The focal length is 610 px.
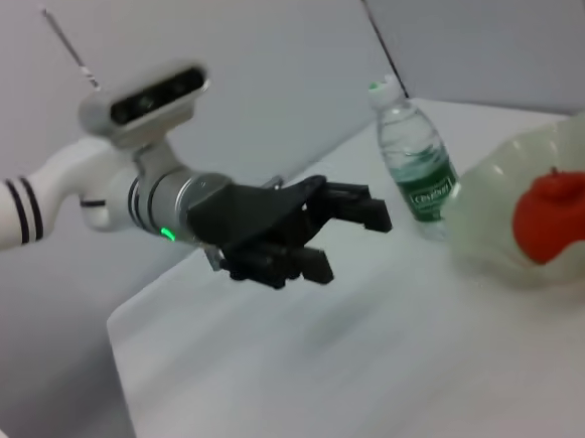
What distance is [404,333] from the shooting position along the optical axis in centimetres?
54.4

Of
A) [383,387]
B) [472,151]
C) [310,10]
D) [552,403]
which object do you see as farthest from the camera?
[310,10]

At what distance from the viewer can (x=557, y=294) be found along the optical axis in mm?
490

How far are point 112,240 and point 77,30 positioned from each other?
29.0 centimetres

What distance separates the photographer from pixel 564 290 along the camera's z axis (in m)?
0.491

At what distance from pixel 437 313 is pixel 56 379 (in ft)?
2.064

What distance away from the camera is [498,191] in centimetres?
59.1

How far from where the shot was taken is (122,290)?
0.918 m

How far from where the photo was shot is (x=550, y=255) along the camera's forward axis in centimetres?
50.1

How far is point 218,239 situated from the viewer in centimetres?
44.4

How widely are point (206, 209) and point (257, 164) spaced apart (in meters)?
0.511

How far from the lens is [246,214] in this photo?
1.462 ft

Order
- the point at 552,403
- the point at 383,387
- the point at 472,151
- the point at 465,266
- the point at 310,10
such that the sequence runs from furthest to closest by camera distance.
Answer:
the point at 310,10, the point at 472,151, the point at 465,266, the point at 383,387, the point at 552,403

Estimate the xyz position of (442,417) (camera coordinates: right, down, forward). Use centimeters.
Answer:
(11.1, 14.6, 45.1)

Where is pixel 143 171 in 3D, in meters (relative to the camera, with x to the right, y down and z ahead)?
(-0.120, -0.038, 0.499)

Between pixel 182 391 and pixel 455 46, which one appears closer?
pixel 182 391

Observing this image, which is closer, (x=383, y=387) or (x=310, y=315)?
(x=383, y=387)

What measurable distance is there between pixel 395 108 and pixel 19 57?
0.514m

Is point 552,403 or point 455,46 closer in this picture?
point 552,403

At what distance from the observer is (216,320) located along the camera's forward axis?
0.729 metres

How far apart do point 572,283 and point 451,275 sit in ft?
0.372

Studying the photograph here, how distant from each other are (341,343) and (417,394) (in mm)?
111

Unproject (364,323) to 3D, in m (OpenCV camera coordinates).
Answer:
(0.069, 0.100, 0.583)
